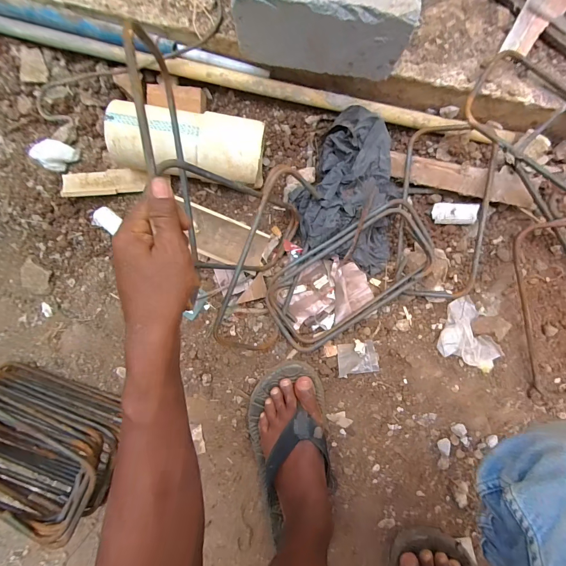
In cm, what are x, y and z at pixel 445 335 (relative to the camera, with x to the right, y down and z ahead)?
(24.0, 7.8, 46.1)

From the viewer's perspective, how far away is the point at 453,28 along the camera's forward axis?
0.426m

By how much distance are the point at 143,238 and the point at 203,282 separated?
26.3cm

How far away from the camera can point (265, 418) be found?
0.467 metres

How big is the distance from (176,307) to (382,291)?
1.109 feet

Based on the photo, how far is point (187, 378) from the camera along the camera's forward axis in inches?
19.83

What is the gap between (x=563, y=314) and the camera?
453mm

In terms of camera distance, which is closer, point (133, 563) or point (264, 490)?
point (133, 563)

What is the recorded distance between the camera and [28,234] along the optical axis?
51.2 centimetres

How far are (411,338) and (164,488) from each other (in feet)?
1.257

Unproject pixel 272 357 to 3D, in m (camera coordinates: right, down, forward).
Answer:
(-0.017, 0.117, 0.491)

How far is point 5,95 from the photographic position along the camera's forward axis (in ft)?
1.602

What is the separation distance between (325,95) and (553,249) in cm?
41.0

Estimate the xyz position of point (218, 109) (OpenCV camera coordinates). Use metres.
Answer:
(-0.107, -0.288, 0.514)

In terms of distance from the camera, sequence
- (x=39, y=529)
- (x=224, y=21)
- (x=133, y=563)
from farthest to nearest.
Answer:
(x=224, y=21) → (x=39, y=529) → (x=133, y=563)

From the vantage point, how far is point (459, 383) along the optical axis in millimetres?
463

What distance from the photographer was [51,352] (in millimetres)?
520

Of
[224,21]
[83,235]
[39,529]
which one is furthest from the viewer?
[83,235]

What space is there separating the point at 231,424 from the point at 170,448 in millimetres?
279

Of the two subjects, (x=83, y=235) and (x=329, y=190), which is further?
(x=83, y=235)

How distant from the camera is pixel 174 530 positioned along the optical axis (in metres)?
0.238

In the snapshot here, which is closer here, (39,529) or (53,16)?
(39,529)

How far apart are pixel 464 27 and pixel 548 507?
559 mm
